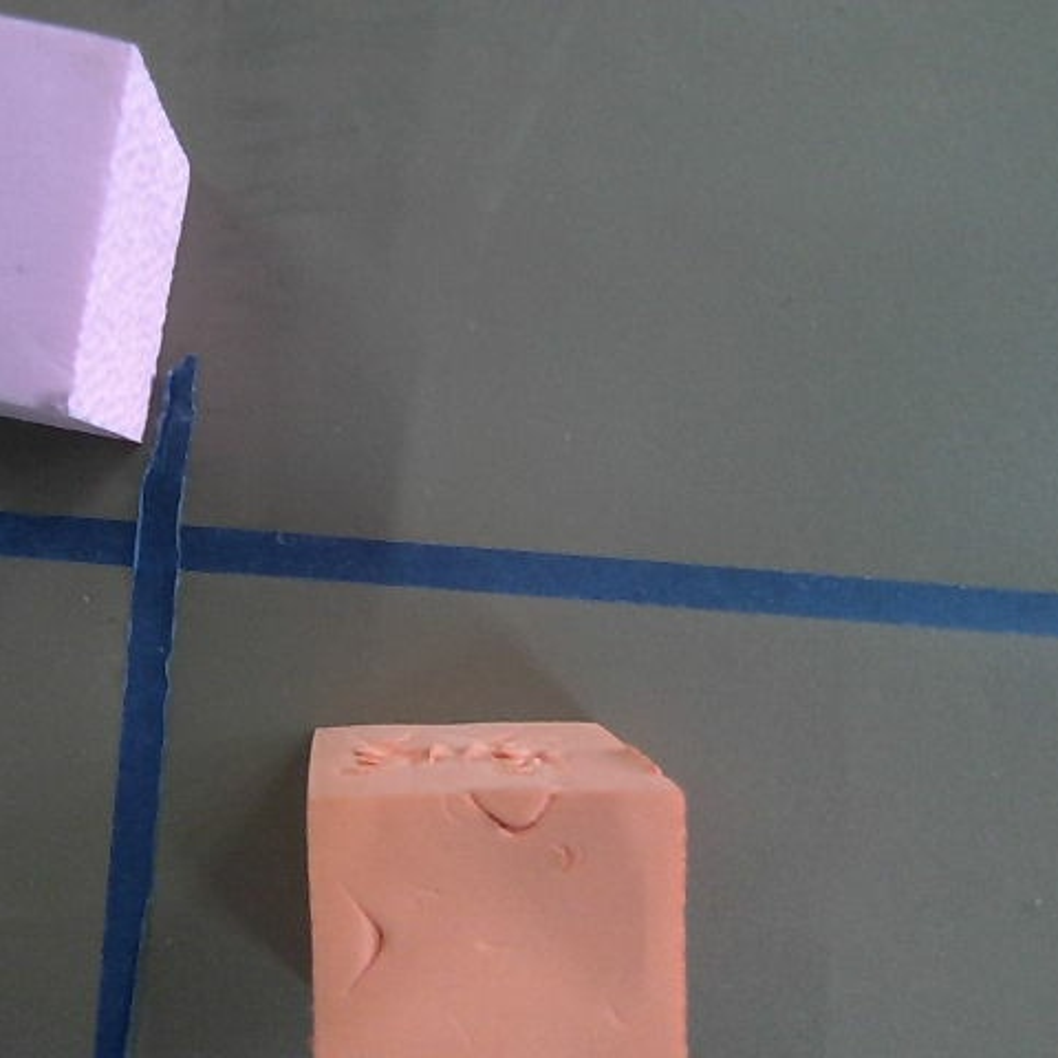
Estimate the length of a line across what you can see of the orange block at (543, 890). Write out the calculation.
True size ≈ 5.9 cm
Edge pixels: (311, 890), (684, 890)
Size in the image = 684 − 311 = 373 px
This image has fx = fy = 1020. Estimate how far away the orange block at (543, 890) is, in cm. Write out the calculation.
Depth = focal length × true size ÷ size in the image = 1020 × 5.9 ÷ 373 = 16.1 cm
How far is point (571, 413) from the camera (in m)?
0.228
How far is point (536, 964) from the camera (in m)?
0.162
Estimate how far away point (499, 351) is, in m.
0.227
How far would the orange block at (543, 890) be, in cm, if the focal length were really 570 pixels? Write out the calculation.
Depth = focal length × true size ÷ size in the image = 570 × 5.9 ÷ 373 = 9.0 cm
